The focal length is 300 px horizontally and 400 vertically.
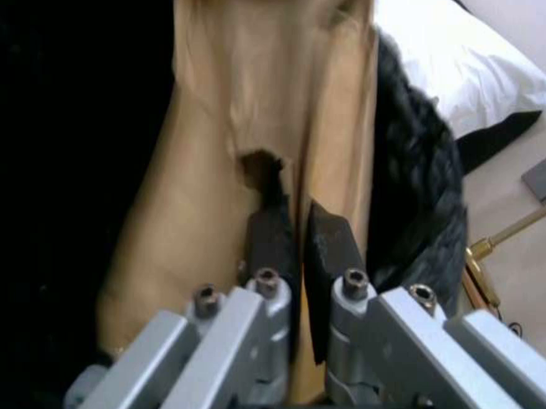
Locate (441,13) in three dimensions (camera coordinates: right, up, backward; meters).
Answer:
(0.600, 0.511, -1.088)

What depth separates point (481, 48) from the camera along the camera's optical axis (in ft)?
3.23

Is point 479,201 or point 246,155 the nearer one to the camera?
point 246,155

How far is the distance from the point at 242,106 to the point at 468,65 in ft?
3.53

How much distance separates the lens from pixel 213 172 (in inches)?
5.95

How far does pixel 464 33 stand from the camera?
1029 mm

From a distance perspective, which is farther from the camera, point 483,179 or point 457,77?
point 483,179

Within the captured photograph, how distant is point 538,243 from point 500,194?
6.24 inches

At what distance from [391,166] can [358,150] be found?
0.074ft

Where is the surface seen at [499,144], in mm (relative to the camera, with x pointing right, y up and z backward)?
(807, 162, -1085)

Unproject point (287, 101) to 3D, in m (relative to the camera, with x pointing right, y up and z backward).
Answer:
(0.007, 0.038, -0.151)

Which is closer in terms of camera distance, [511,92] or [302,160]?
[302,160]

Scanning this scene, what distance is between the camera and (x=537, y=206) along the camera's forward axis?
0.97 metres

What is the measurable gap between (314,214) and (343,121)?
4.7cm

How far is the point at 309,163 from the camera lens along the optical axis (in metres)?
0.14

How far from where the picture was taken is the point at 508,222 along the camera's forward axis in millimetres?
1011

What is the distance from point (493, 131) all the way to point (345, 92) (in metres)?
1.18

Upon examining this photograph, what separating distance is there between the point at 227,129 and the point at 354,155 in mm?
65

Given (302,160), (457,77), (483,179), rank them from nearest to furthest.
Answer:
(302,160), (457,77), (483,179)

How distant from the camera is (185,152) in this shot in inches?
5.88

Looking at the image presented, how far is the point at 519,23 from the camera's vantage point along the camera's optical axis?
3.606 ft

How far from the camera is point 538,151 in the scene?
3.340ft

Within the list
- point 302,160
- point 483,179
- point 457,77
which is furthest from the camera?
point 483,179
